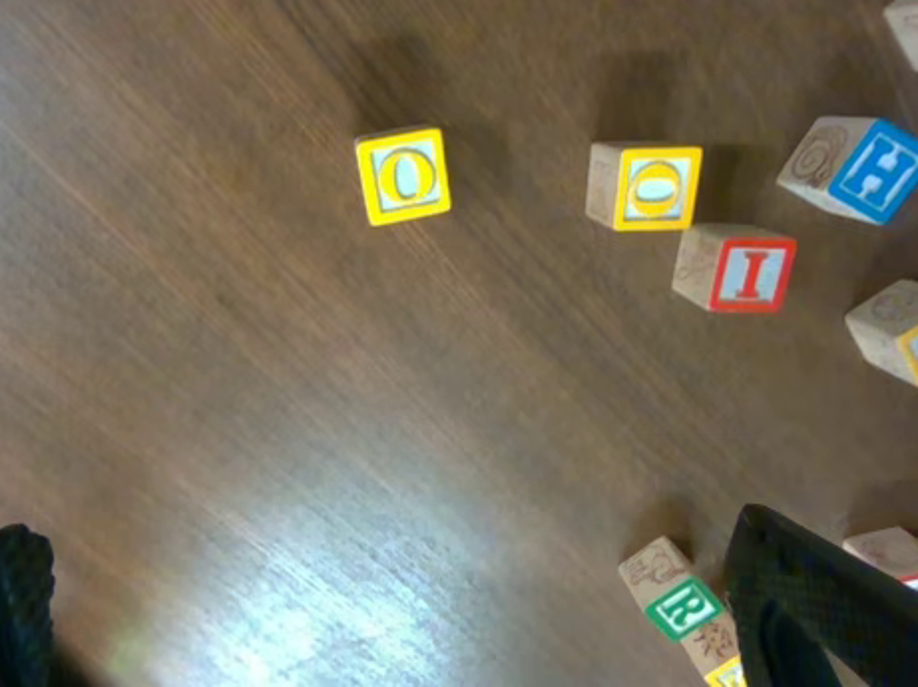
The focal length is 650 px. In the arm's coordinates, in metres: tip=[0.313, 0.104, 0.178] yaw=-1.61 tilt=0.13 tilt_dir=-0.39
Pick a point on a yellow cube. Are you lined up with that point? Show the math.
Yellow cube: pixel (401, 156)
Spot straight below the gripper: (347, 264)
Gap right in the picture ≈ 0.019 m
Gap up in the picture ≈ 0.047 m
Picture right, in the arm's axes = (cos(yaw), sin(yaw)) = (cos(-1.61), sin(-1.61)) = (-0.039, -0.999)
Picture up, in the arm's axes = (-sin(yaw), cos(yaw)) = (0.999, -0.039)
Move = gap right × picture right + gap up × picture up = 0.019 × (-0.039, -0.999) + 0.047 × (0.999, -0.039) = (0.046, -0.021) m
Target = tip + move = (0.313, 0.104) + (0.046, -0.021) = (0.359, 0.083) m
Length of the move = √(0.046² + (-0.021)²) = 0.051 m
Lined up (within 0.02 m)? 0.051 ≥ 0.02, so no
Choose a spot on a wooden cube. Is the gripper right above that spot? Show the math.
Wooden cube: pixel (915, 327)
Spot straight below the gripper: (347, 264)
Gap right in the picture ≈ 0.233 m
Gap up in the picture ≈ -0.020 m
Picture right, in the arm's axes = (cos(yaw), sin(yaw)) = (cos(-1.61), sin(-1.61)) = (-0.039, -0.999)
Picture up, in the arm's axes = (-sin(yaw), cos(yaw)) = (0.999, -0.039)
Move = gap right × picture right + gap up × picture up = 0.233 × (-0.039, -0.999) + (-0.020) × (0.999, -0.039) = (-0.029, -0.232) m
Target = tip + move = (0.313, 0.104) + (-0.029, -0.232) = (0.284, -0.128) m
Length of the move = √((-0.029)² + (-0.232)²) = 0.234 m
Lined up (within 0.02 m)? 0.234 ≥ 0.02, so no
